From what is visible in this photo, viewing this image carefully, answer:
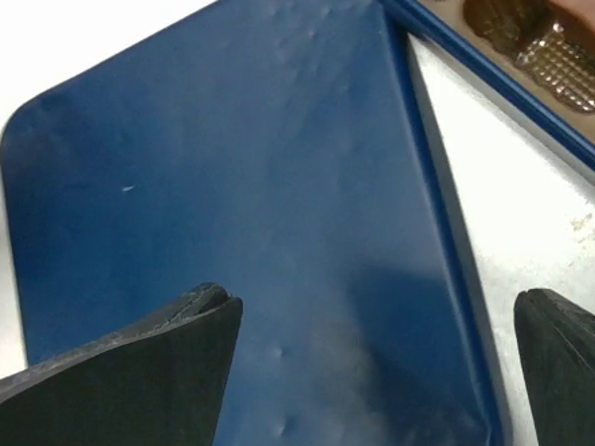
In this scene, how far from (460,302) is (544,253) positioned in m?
0.029

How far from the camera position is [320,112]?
0.201 meters

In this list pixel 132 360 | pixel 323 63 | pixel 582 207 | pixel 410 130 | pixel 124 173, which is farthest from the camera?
pixel 124 173

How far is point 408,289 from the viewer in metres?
0.178

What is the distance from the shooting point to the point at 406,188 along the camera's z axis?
180mm

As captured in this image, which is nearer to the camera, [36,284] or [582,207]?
[582,207]

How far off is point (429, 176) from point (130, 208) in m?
0.123

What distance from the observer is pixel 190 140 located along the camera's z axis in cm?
22.9

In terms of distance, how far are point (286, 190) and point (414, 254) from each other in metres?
0.054

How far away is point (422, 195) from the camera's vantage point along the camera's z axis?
17.6cm

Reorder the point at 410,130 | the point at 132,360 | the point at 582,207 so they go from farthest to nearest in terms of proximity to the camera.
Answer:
the point at 410,130, the point at 582,207, the point at 132,360

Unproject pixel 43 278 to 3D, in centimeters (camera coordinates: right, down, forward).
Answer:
(-10.4, 2.3, 26.0)

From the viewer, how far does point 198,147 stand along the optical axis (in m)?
0.227

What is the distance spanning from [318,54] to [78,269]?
0.131 m

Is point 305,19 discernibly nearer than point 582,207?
No

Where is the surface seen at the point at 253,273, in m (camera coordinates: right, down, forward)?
(-0.015, 0.018, 0.211)

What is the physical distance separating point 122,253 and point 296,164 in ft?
0.266

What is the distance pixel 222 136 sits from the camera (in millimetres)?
222

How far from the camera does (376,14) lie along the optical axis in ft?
0.609

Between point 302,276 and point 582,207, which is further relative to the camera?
point 302,276

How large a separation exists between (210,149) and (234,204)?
0.024 m

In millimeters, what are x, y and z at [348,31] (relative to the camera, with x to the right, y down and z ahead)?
(17, -64, 193)

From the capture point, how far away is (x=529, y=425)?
0.160 m
